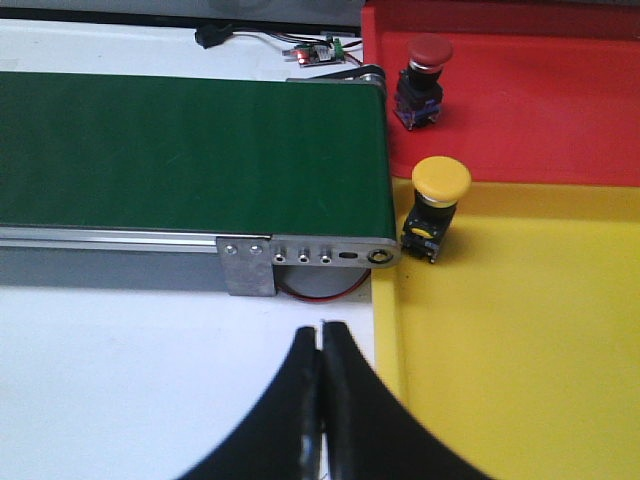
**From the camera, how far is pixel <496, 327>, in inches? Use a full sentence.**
From where the picture was taken, pixel <496, 327> is about 13 in away.

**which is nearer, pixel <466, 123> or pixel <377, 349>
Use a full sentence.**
Of pixel <466, 123> and pixel <377, 349>, the shallower in depth is pixel <377, 349>.

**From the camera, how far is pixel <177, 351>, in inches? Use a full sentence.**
The picture puts pixel <177, 351> at a depth of 13 in.

